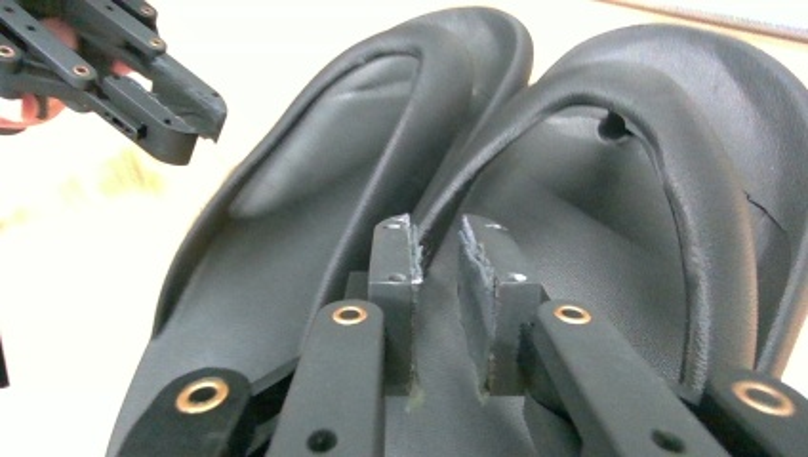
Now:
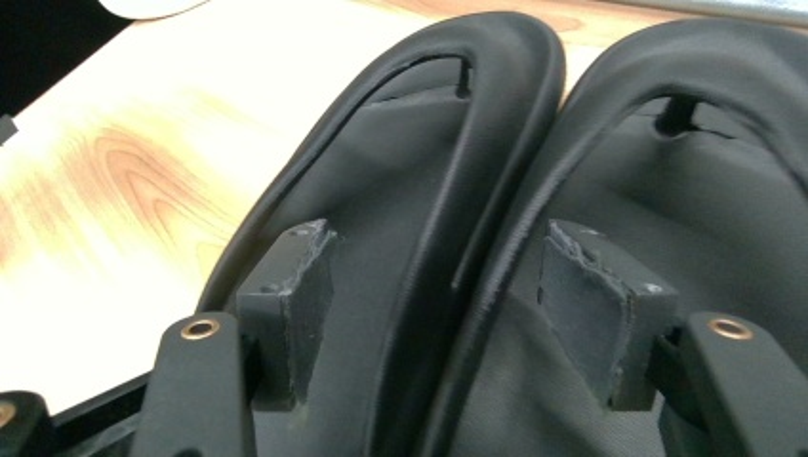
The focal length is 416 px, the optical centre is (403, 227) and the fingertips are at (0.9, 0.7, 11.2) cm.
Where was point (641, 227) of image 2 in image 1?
[568, 226]
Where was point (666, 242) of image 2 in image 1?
[586, 241]
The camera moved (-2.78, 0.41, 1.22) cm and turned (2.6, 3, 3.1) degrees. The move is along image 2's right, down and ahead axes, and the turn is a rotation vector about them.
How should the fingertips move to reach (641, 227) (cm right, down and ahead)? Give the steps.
Match in image 1: (568, 226)
Lens distortion: small
With the camera's turn undone = (568, 226) rotated by (-2.6, -3, -3.1) degrees = (544, 237)
Disparity in x = 544 - 641 = -97 px
Pixels from centre = 544 - 403 = 141 px
Depth = (focal length · move right - pixels from centre · move ahead) / disparity = (416 · (-2.78) - 141 · 1.22) / (-97) = (-1156.48 - 172.02) / (-97) = -1328.5 / (-97) = 13.7 cm
Right of the camera = (x - centre x) · depth / focal length = (641 - 403) · 13.7 / 416 = 7.8 cm
Down from the camera = (y - centre y) · depth / focal length = (227 - 227) · 13.7 / 416 = 0.0 cm
Offset = (right, down, depth) - fingertips = (7.8, 0.0, 13.7) - (0.9, 0.7, 11.2) = (6.9, -0.7, 2.5) cm
Between the fingers? no
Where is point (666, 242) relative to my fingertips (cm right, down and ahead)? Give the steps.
Match in image 1: (586, 241)
Lens distortion: small
With the camera's turn undone = (586, 241) rotated by (-2.6, -3, -3.1) degrees = (562, 250)
Disparity in x = 562 - 666 = -104 px
Pixels from centre = 562 - 403 = 159 px
Depth = (focal length · move right - pixels from centre · move ahead) / disparity = (416 · (-2.78) - 159 · 1.22) / (-104) = (-1156.48 - 193.98) / (-104) = -1350.46 / (-104) = 13.0 cm
Right of the camera = (x - centre x) · depth / focal length = (666 - 403) · 13.0 / 416 = 8.2 cm
Down from the camera = (y - centre y) · depth / focal length = (242 - 227) · 13.0 / 416 = 0.5 cm
Offset = (right, down, depth) - fingertips = (8.2, 0.5, 13.0) - (0.9, 0.7, 11.2) = (7.3, -0.2, 1.8) cm
Between the fingers? no
